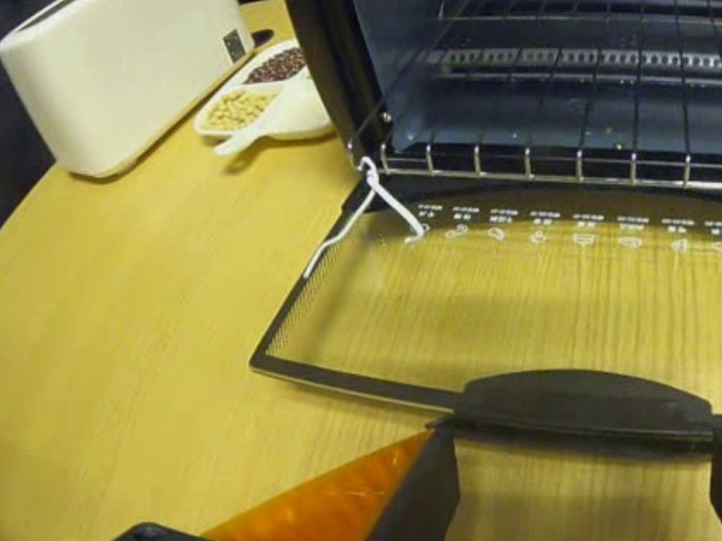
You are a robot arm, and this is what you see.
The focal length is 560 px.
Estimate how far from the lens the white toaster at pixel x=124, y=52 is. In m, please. 0.392 metres
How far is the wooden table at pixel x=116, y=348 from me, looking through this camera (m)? 0.303 metres
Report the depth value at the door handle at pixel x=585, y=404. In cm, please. 17.6 centimetres
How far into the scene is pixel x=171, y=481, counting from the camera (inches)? 9.1 inches
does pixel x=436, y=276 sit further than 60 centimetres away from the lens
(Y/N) N
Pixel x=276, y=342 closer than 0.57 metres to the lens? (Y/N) Y
